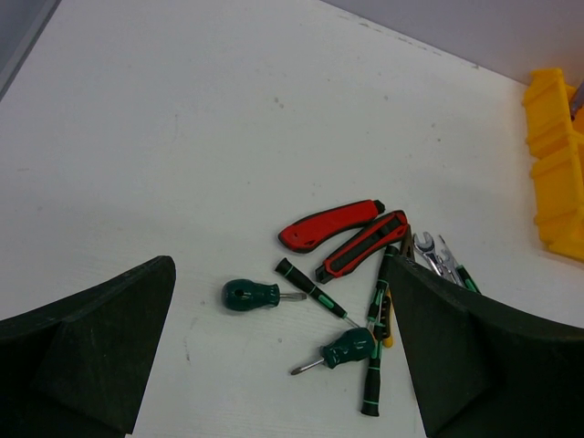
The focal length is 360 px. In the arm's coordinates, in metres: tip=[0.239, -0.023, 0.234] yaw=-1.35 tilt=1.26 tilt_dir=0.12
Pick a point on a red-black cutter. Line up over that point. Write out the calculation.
Red-black cutter: pixel (388, 228)
Where the gripper would land: (221, 321)
Gap right in the picture ≈ 0.200 m
Gap up in the picture ≈ 0.117 m
Picture right, in the arm's axes = (cos(yaw), sin(yaw)) = (cos(-1.35), sin(-1.35)) = (0.219, -0.976)
Picture up, in the arm's axes = (-sin(yaw), cos(yaw)) = (0.976, 0.219)
Move = gap right * picture right + gap up * picture up = 0.200 * (0.219, -0.976) + 0.117 * (0.976, 0.219) = (0.158, -0.170) m
Goal = tip + move = (0.239, -0.023) + (0.158, -0.170) = (0.397, -0.193) m
Distance to move = sqrt(0.158^2 + (-0.170)^2) = 0.232 m
Lined up before moving (within 0.02 m)? 0.232 >= 0.02, so no
